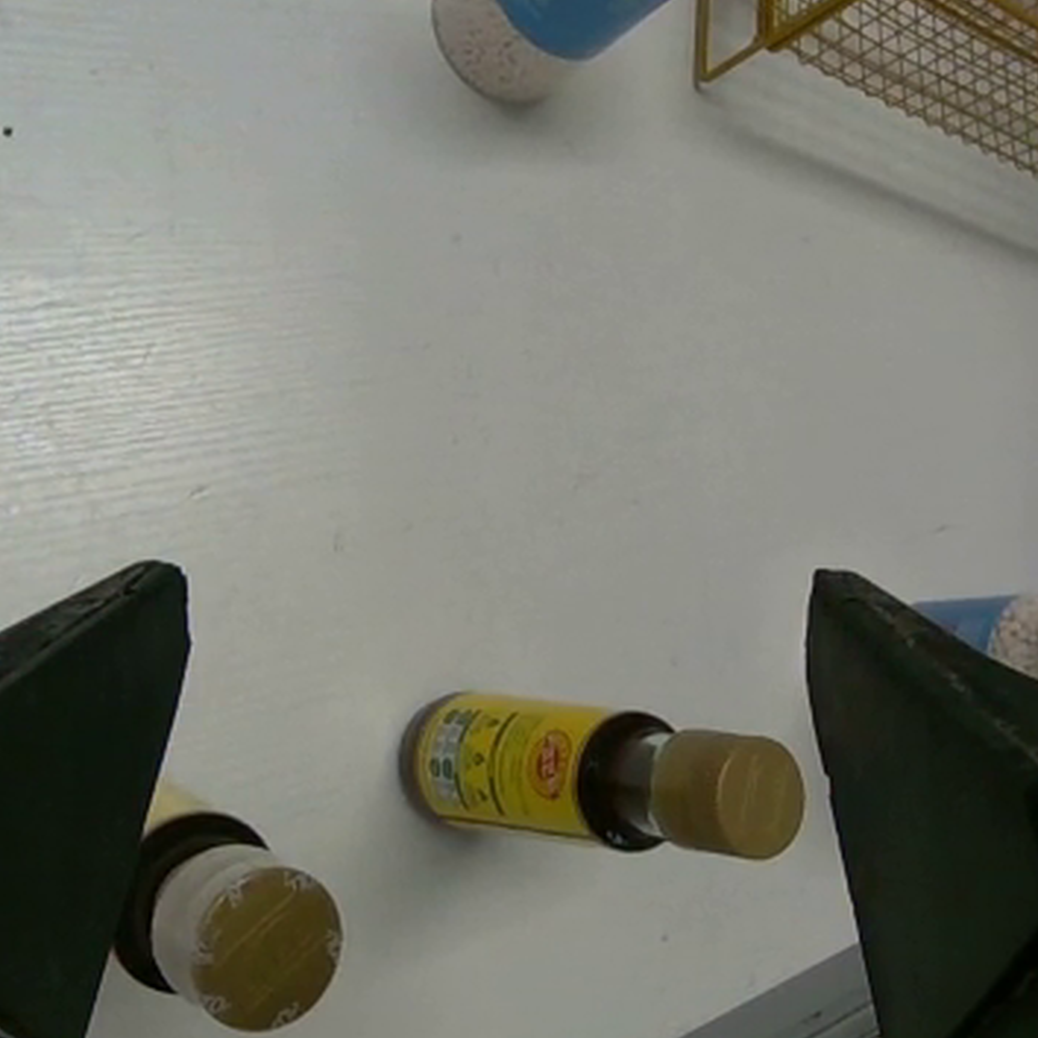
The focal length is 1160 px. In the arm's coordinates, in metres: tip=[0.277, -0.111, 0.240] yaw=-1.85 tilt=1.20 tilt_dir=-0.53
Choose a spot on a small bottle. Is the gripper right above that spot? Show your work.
Small bottle: pixel (608, 778)
Spot straight below the gripper: (97, 673)
Gap right in the image ≈ 0.105 m
Gap up in the image ≈ -0.028 m
Image right, in the arm's axes = (cos(yaw), sin(yaw)) = (cos(-1.85), sin(-1.85)) = (-0.276, -0.961)
Image up, in the arm's axes = (-sin(yaw), cos(yaw)) = (0.961, -0.276)
Move = gap right * image right + gap up * image up = 0.105 * (-0.276, -0.961) + (-0.028) * (0.961, -0.276) = (-0.056, -0.093) m
Goal = tip + move = (0.277, -0.111) + (-0.056, -0.093) = (0.221, -0.204) m
Length of the move = sqrt((-0.056)^2 + (-0.093)^2) = 0.109 m
Lined up (within 0.02 m)? 0.109 >= 0.02, so no
